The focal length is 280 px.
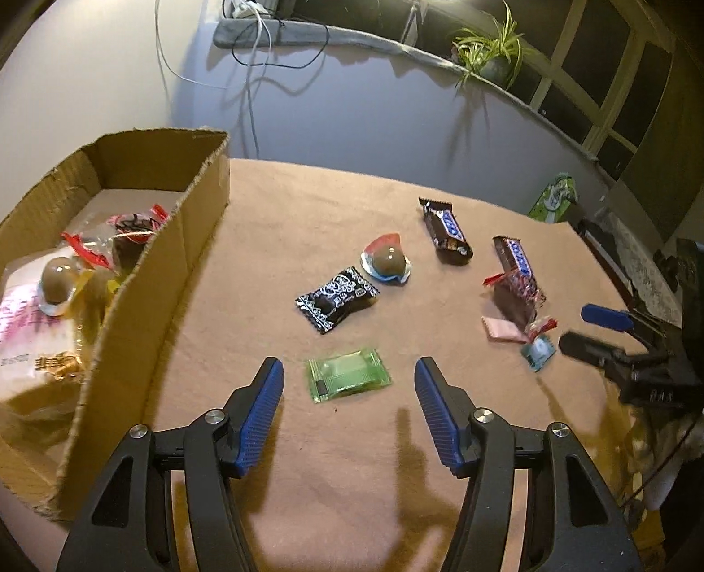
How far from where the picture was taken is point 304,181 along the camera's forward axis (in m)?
0.26

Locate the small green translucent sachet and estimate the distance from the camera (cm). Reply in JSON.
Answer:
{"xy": [349, 379], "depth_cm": 14.4}

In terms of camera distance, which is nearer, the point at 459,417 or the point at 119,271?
the point at 459,417

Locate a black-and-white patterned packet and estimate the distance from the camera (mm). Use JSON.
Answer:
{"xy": [338, 298], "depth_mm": 171}

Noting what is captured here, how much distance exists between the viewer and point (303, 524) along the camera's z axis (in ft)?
0.29

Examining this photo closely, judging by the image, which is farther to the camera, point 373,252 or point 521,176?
point 521,176

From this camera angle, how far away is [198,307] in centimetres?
14.9

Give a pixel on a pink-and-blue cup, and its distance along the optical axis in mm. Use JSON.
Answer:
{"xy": [385, 261], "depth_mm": 201}

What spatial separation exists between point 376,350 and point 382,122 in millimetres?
627

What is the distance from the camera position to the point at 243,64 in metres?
0.43

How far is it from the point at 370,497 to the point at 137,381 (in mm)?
123

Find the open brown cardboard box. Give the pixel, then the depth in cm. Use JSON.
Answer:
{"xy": [188, 244], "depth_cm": 13.9}

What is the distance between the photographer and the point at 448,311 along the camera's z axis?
20.1cm

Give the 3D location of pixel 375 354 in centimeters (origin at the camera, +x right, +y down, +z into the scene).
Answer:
(1.4, 4.1, 16.0)

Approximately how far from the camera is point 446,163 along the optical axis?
2.298 ft

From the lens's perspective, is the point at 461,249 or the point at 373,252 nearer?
the point at 373,252

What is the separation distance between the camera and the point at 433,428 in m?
0.09

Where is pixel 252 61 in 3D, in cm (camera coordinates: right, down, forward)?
(-22.1, -50.4, 43.4)

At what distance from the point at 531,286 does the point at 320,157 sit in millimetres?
612

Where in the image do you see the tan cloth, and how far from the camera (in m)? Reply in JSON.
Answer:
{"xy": [355, 486], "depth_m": 0.108}

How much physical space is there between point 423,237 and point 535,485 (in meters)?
0.23

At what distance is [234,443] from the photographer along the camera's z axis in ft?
0.22
